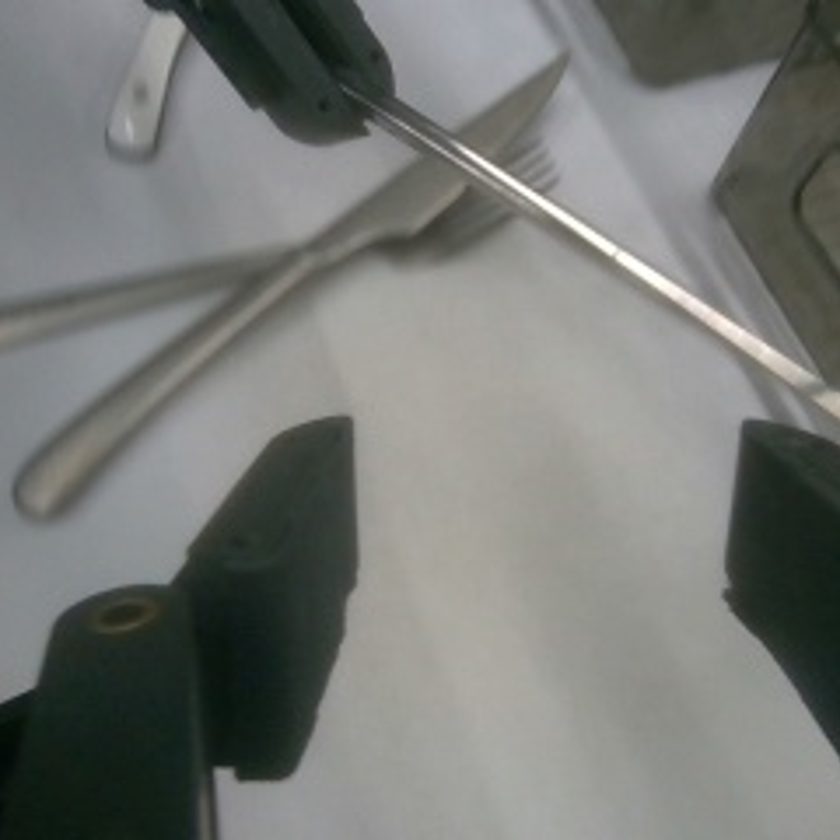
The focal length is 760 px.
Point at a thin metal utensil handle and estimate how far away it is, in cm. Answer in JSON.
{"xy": [61, 470], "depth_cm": 21.1}
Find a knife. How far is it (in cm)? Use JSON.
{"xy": [400, 208], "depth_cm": 24.3}
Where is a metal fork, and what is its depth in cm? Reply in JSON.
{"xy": [29, 320], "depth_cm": 22.9}
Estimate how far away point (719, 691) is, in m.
0.210
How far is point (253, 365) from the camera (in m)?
0.232
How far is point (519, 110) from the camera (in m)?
0.262
